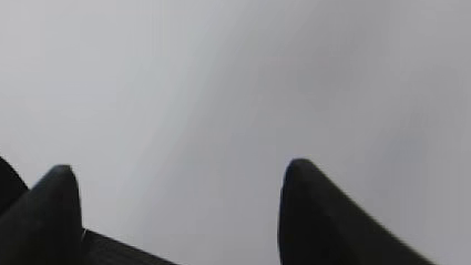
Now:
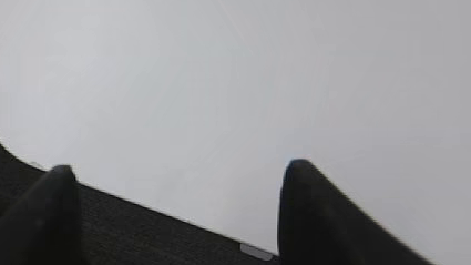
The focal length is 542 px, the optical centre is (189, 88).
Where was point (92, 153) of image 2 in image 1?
[125, 217]
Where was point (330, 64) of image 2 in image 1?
[358, 146]
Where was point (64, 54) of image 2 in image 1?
[101, 123]
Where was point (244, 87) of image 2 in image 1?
[272, 163]
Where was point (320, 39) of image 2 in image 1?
[354, 120]
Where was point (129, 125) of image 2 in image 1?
[160, 194]
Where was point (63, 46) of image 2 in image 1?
[100, 114]
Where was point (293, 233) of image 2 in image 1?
on the gripper
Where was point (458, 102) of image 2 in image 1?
[469, 188]
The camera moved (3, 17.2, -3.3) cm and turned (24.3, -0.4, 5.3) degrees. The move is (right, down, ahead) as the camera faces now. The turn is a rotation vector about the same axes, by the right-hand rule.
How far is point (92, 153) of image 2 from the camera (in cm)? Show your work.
In image 1: (125, 217)
Lens distortion: small
With the camera's turn undone = (125, 217) rotated by (-24.3, 0.4, -5.3) degrees = (142, 513)
Shift in y = 513 - 153 = 360 px
Pixels from centre = 513 - 88 = 425 px
Depth = (focal length * move down - pixels from centre * move ahead) / shift = (542 * 17.2 - 425 * (-3.3)) / 360 = (9322.4 - (-1402.5)) / 360 = 10724.9 / 360 = 29.8 cm
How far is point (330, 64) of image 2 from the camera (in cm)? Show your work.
In image 1: (358, 146)
Lens distortion: small
With the camera's turn undone = (358, 146) rotated by (-24.3, 0.4, -5.3) degrees = (404, 386)
Shift in y = 386 - 64 = 322 px
Pixels from centre = 386 - 88 = 298 px
Depth = (focal length * move down - pixels from centre * move ahead) / shift = (542 * 17.2 - 298 * (-3.3)) / 322 = (9322.4 - (-983.4)) / 322 = 10305.8 / 322 = 32.0 cm
